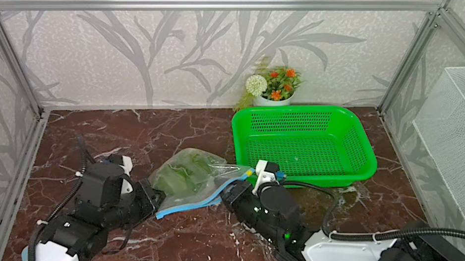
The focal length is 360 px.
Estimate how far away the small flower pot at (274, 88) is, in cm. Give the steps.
Edge pixels: (269, 69), (280, 106)
True span ≈ 11.8 cm
Span in pixels = √((280 − 269)² + (106 − 69)²) = 39 px
Distance = focal length × true span / span in pixels = 360 × 11.8 / 39 = 108.9 cm
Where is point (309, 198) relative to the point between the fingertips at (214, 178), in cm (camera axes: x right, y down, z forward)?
26.8, 7.0, 14.8
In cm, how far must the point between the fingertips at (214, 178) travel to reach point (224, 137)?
32.3
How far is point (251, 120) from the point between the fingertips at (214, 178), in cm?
32.4
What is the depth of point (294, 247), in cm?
67.2
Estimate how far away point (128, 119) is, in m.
1.216
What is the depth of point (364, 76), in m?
1.184
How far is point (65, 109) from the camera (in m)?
1.250
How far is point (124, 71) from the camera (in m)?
1.158
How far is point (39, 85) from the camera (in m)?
1.189
